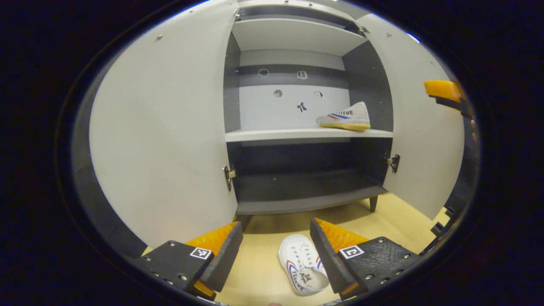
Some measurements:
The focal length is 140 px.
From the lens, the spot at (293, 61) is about 0.435 m away.
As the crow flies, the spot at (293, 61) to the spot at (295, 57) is 0.030 m.
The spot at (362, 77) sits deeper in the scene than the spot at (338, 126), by 0.068 m.
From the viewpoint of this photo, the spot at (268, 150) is 0.529 m away.
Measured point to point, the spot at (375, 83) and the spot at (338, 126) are 0.308 m apart.
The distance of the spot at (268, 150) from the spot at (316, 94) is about 0.335 m.
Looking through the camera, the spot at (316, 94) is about 0.488 m away.
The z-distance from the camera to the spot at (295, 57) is 0.427 m.
